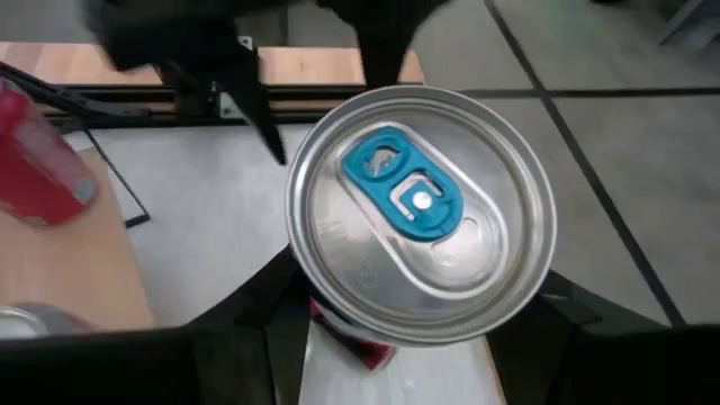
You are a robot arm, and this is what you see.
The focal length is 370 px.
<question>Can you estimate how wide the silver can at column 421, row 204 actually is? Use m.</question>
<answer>0.051 metres</answer>
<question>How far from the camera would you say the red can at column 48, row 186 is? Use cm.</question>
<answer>27.5 centimetres</answer>
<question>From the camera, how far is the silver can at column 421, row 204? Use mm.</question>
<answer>69 millimetres</answer>
